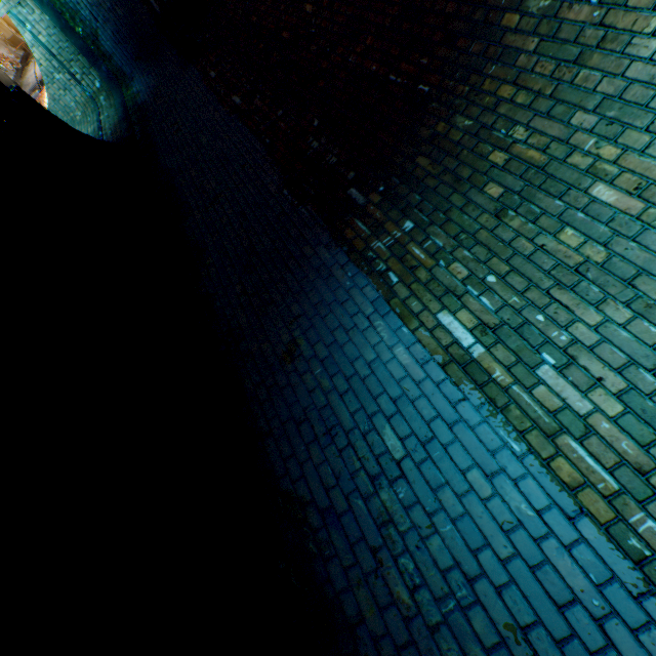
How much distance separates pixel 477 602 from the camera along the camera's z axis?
1.53m

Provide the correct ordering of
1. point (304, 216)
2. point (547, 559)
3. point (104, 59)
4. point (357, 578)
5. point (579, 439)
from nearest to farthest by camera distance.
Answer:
point (547, 559)
point (579, 439)
point (357, 578)
point (304, 216)
point (104, 59)

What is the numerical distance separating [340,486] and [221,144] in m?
4.63

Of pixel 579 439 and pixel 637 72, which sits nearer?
pixel 579 439

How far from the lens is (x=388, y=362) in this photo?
2207 mm

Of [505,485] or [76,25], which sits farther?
[76,25]

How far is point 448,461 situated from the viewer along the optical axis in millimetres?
1819

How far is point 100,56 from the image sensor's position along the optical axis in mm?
7871

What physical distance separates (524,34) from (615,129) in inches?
39.5

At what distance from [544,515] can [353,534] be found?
0.98 metres

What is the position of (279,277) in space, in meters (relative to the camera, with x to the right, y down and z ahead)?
(-0.44, -0.46, 2.99)

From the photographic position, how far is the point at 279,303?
2.85 m

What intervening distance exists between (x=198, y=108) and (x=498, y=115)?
507cm

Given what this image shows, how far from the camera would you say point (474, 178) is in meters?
2.41

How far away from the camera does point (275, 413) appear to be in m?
2.40

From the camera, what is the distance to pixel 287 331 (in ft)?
8.79

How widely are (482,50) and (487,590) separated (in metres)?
3.48

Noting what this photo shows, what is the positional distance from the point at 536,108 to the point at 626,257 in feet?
3.89

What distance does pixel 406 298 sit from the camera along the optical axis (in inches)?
92.4

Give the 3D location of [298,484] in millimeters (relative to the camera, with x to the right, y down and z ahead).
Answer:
(-188, 1003, 2105)

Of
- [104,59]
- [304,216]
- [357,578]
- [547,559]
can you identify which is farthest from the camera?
[104,59]

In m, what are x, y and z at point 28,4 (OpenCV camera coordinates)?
(-6.31, -6.81, 6.91)

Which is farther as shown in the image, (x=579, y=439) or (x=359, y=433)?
(x=359, y=433)
